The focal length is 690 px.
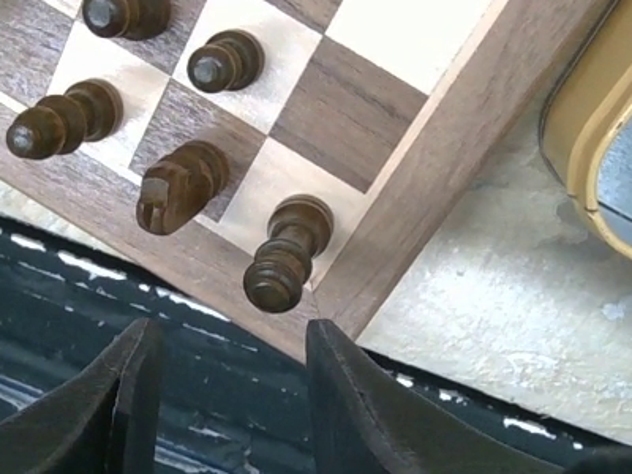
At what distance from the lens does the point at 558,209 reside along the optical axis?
0.682ft

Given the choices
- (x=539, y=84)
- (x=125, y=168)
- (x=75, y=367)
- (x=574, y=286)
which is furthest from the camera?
(x=75, y=367)

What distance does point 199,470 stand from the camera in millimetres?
248

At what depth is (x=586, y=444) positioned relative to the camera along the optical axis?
23.1 centimetres

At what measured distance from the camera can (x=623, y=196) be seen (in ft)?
0.655

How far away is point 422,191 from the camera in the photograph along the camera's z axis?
18.5 centimetres

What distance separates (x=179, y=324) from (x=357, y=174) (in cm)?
8.8

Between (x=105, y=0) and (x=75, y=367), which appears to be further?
(x=75, y=367)

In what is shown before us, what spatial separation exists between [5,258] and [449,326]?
0.155m

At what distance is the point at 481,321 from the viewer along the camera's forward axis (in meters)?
0.223

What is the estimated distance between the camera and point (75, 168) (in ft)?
0.645

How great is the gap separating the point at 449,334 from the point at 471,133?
0.243 feet

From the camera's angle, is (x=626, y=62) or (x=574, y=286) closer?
(x=626, y=62)

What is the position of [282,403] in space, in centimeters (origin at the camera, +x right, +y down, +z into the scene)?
(-1.2, 5.8, 23.8)

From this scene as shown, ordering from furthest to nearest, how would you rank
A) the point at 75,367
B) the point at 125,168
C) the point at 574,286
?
1. the point at 75,367
2. the point at 574,286
3. the point at 125,168

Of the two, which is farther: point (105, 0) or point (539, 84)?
point (539, 84)

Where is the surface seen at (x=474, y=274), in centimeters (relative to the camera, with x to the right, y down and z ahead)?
(4.8, 1.2, 21.8)

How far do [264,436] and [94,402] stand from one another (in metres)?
0.158

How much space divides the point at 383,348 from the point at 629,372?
0.247 ft

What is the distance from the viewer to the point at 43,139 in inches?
6.07

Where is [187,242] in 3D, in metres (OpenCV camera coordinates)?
(-0.038, 0.002, 0.200)

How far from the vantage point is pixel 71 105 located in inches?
6.50

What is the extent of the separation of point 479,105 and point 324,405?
0.314ft
